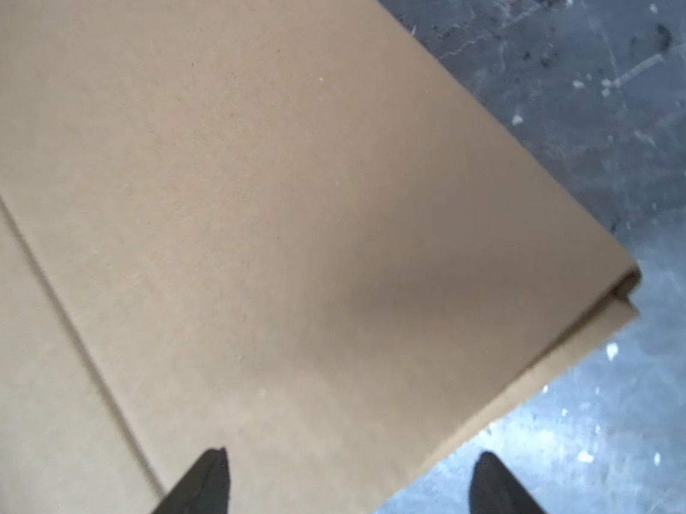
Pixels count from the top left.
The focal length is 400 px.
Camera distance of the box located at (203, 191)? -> 14.6 centimeters
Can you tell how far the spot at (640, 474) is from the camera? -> 17.5 centimeters
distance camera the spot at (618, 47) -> 16.1 centimeters
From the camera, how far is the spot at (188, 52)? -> 15.5 centimeters
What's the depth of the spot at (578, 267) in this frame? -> 12.5 centimeters
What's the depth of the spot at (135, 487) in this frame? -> 13.5 centimeters
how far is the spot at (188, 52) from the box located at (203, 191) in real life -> 5.4 centimeters
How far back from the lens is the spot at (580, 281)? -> 12.4 centimeters
